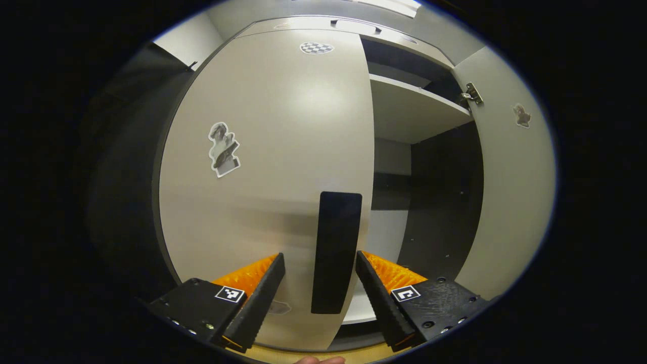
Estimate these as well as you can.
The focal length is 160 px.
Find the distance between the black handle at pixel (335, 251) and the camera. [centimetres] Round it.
11 centimetres.
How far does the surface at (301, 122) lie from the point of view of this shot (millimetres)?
141 millimetres.
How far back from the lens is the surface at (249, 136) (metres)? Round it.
0.14 metres.
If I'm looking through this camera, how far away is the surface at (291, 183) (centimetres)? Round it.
14 centimetres.
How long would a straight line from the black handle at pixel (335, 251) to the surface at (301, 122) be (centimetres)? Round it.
13 centimetres.
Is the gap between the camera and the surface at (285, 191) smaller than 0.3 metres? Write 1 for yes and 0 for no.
1
